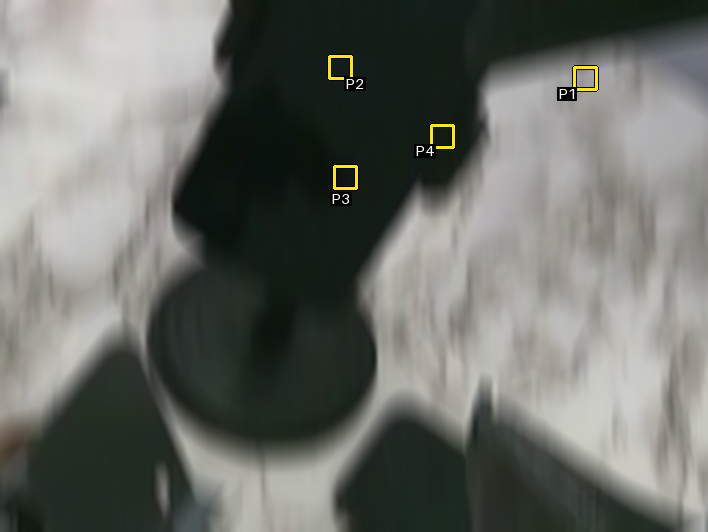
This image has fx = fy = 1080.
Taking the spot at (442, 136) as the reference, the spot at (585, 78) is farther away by 39.5 centimetres.
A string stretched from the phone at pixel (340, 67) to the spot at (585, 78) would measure 43.0 centimetres.
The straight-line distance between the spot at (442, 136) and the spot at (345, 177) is 3.4 centimetres.
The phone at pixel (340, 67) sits 34.0 centimetres from the camera.
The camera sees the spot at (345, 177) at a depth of 35.2 centimetres.
